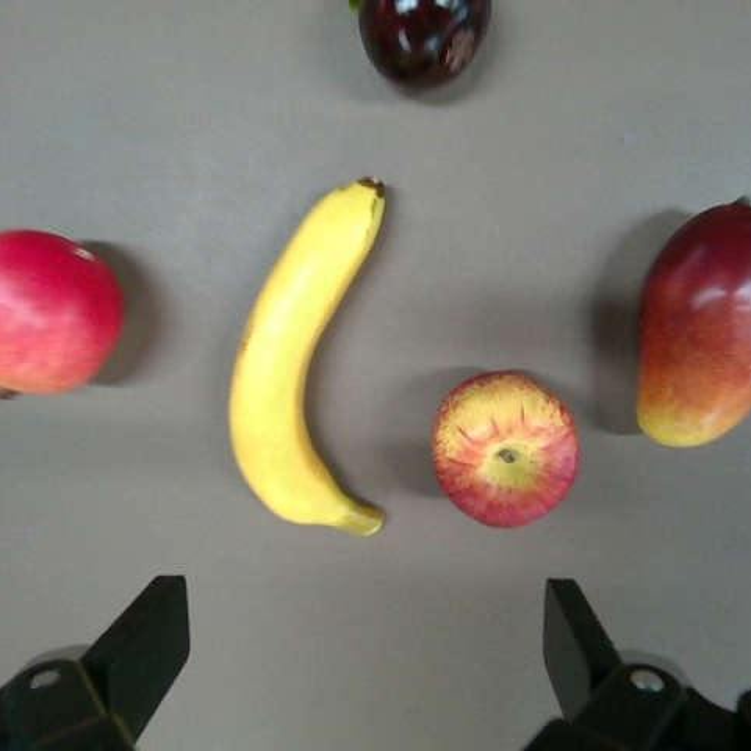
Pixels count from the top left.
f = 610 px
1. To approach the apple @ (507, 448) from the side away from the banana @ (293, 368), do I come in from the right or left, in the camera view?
right
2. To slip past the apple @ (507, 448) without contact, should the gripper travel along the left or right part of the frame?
left
